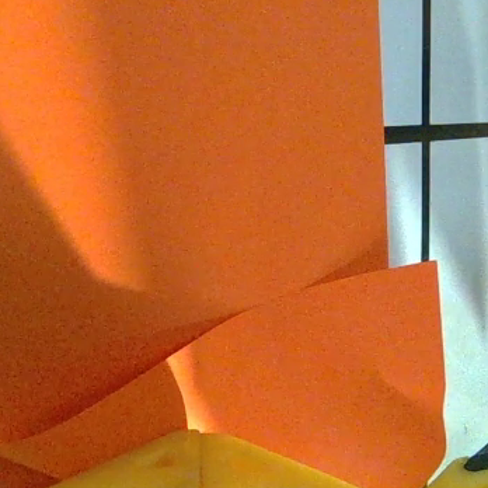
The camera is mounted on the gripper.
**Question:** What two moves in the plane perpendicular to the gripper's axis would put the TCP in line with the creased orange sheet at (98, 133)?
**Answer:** 1.4 centimetres to the left, then 5.4 centimetres up.

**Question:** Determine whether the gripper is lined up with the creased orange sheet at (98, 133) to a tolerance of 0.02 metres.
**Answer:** No.

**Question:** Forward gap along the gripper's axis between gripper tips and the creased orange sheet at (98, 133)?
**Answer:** 0.8 centimetres.

